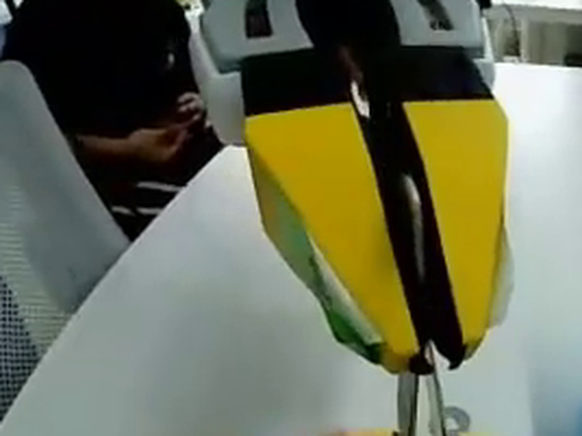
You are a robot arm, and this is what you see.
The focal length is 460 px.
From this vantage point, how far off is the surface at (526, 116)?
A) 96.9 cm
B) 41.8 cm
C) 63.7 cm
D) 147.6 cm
B
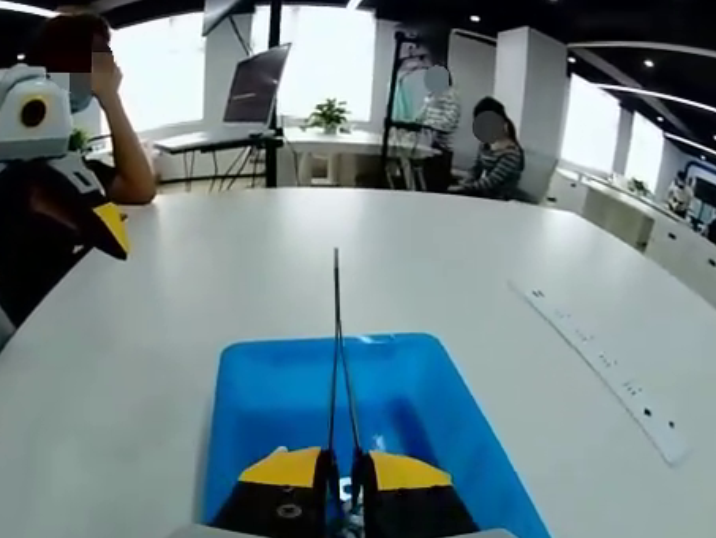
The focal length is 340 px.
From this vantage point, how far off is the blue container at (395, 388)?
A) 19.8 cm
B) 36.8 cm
A
